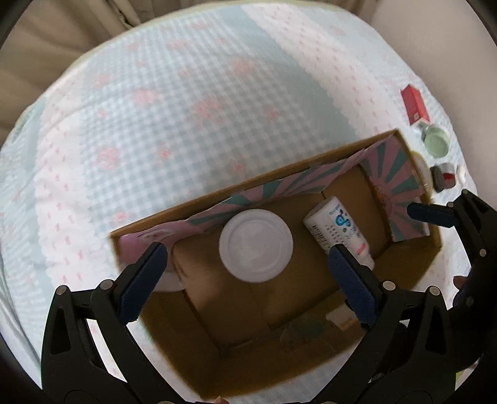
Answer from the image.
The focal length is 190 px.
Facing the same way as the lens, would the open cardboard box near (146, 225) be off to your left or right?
Left
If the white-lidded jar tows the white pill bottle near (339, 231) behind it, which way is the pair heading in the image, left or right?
Left
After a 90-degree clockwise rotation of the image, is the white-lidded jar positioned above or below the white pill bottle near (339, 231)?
Above
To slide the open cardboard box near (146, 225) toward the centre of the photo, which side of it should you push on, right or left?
Left
